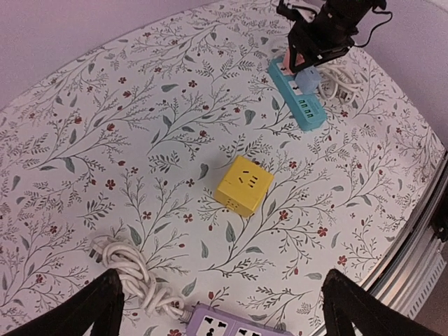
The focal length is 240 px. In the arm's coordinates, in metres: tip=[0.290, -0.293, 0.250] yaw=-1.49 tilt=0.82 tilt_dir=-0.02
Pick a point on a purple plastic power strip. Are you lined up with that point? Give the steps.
Purple plastic power strip: pixel (208, 321)
Going straight down, the gripper lands at: (205, 264)
Error right in the image: about 0.004 m
Error up in the image: about -0.079 m
Image right, in the arm's axes = (cos(yaw), sin(yaw)) = (cos(-1.49), sin(-1.49)) = (0.081, -0.997)
Image up, in the arm's axes = (-sin(yaw), cos(yaw)) = (0.997, 0.081)
Move = error right * image right + error up * image up = 0.004 * (0.081, -0.997) + (-0.079) * (0.997, 0.081) = (-0.078, -0.010) m
New position = tip + move = (0.290, -0.293) + (-0.078, -0.010) = (0.212, -0.303) m
Distance to move = sqrt((-0.078)^2 + (-0.010)^2) = 0.079 m
Lined up (within 0.02 m)? 0.079 >= 0.02, so no
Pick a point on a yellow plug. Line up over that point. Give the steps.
Yellow plug: pixel (241, 190)
Going straight down, the gripper lands at: (205, 264)
Error right in the image: about 0.044 m
Error up in the image: about 0.097 m
Image right, in the arm's axes = (cos(yaw), sin(yaw)) = (cos(-1.49), sin(-1.49)) = (0.081, -0.997)
Image up, in the arm's axes = (-sin(yaw), cos(yaw)) = (0.997, 0.081)
Move = error right * image right + error up * image up = 0.044 * (0.081, -0.997) + 0.097 * (0.997, 0.081) = (0.100, -0.036) m
New position = tip + move = (0.290, -0.293) + (0.100, -0.036) = (0.390, -0.329) m
Distance to move = sqrt(0.100^2 + (-0.036)^2) = 0.106 m
Lined up before moving (within 0.02 m)? 0.106 >= 0.02, so no
